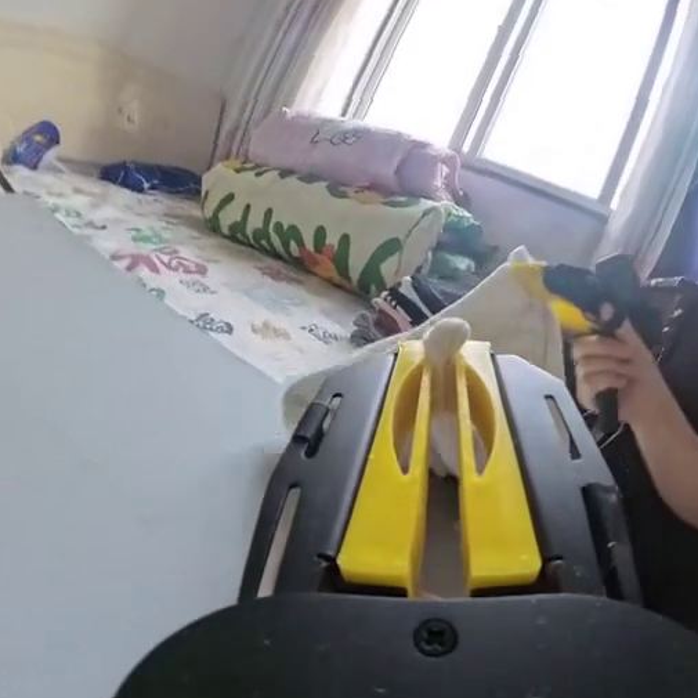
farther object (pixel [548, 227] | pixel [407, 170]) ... Pixel [548, 227]
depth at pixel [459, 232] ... 1.29 m
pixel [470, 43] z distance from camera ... 1.83 m
